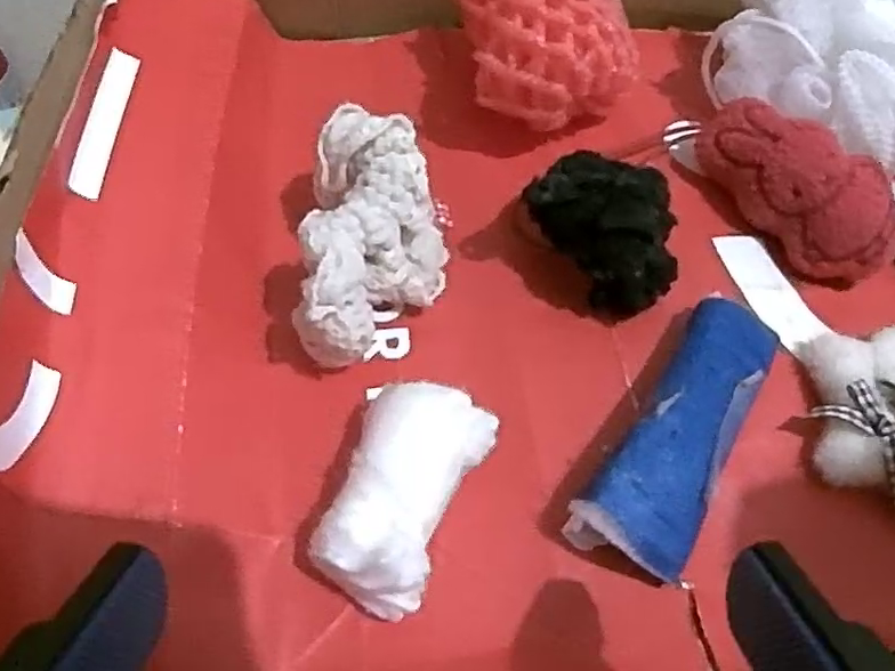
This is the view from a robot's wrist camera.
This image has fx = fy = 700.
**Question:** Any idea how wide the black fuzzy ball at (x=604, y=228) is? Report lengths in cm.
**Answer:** 3.3 cm

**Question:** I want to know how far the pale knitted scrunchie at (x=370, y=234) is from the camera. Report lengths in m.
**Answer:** 0.165 m

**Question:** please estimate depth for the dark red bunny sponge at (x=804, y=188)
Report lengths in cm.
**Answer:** 18.6 cm

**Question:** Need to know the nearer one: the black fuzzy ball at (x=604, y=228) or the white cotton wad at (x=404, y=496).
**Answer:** The white cotton wad

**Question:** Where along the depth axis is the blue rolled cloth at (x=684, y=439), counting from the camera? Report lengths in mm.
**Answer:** 150 mm

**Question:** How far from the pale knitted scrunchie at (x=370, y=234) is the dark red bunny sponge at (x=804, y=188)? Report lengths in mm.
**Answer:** 128 mm

